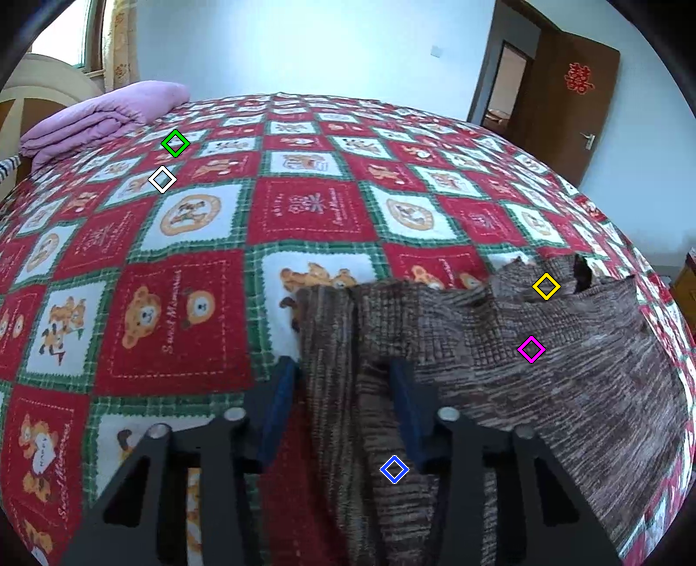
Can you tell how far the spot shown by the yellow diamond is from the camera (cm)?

18.7

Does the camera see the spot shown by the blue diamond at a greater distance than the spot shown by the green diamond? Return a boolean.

False

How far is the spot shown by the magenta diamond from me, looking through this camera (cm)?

13.5

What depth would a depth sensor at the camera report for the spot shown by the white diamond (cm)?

22.6

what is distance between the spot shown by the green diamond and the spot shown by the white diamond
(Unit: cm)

16.8

